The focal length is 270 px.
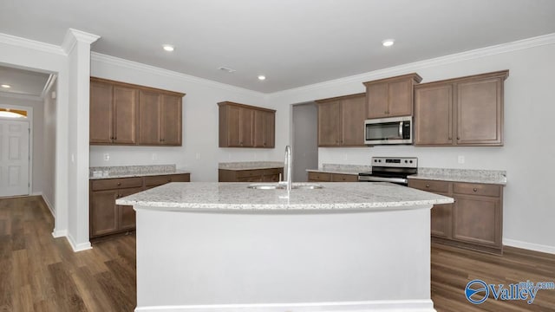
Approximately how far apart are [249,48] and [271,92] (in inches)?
106

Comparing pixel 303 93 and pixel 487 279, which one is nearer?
pixel 487 279

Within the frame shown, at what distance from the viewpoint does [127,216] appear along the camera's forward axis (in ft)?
12.8

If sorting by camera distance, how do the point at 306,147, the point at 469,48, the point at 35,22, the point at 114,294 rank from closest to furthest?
the point at 114,294, the point at 35,22, the point at 469,48, the point at 306,147

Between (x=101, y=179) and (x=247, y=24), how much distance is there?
9.07ft

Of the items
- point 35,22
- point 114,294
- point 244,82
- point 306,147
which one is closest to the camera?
point 114,294

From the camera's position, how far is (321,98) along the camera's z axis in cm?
559

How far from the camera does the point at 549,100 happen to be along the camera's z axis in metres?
3.31

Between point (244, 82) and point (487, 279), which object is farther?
point (244, 82)

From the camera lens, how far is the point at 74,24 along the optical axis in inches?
119

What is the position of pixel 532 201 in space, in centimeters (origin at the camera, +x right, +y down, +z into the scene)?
(321, 57, 341)

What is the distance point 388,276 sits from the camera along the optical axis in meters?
2.03

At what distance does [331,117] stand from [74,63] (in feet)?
13.2

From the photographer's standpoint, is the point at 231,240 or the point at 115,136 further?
the point at 115,136

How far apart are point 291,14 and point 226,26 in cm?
77

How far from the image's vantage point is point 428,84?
390cm

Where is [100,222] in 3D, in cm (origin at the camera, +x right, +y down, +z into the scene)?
(-238, 89, 363)

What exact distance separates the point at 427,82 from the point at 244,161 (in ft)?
12.6

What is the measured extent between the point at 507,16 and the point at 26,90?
8744 mm

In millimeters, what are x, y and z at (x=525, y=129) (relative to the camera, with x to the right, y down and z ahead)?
(3173, -338, 3449)

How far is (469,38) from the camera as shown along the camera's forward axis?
3.37 metres

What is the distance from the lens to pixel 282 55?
3.95 metres

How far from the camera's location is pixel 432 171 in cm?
417
